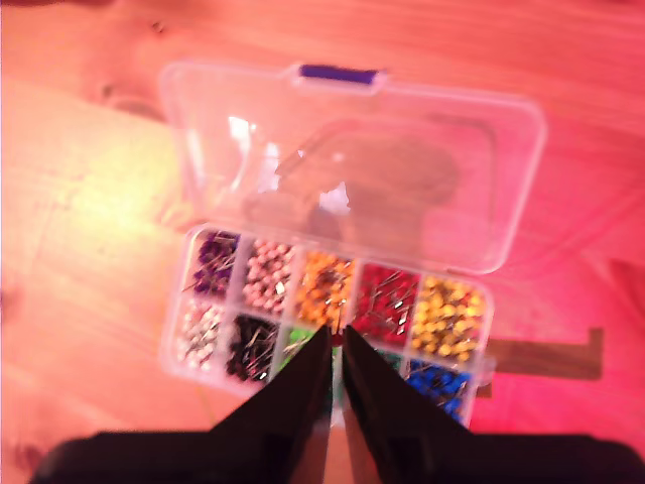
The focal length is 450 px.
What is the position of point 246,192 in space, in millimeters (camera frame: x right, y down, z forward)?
(-37, -24, 206)

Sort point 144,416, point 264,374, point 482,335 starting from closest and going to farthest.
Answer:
point 482,335, point 264,374, point 144,416

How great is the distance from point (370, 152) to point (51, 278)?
0.170 metres

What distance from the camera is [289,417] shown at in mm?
82

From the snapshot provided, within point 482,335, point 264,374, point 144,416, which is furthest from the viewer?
point 144,416

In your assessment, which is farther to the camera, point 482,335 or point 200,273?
point 200,273

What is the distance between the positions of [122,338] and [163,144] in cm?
9.5

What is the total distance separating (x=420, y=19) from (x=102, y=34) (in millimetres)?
157

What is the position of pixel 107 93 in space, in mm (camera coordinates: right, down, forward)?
(-110, -75, 227)

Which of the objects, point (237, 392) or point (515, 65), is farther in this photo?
point (237, 392)

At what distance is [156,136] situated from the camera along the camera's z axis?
0.219 meters

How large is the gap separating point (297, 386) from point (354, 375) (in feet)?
0.046

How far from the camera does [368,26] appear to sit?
0.645 ft

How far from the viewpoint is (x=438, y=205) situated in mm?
185

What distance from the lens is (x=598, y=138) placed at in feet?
0.568

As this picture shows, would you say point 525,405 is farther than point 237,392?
No

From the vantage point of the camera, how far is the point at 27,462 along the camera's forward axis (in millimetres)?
229

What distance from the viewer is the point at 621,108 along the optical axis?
0.172m

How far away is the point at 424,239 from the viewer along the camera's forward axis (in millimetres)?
184

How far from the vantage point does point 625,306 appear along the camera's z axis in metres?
0.168

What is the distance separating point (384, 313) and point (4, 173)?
8.33 inches

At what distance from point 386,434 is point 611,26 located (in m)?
0.179

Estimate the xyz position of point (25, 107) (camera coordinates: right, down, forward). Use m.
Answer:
(-0.158, -0.072, 0.238)
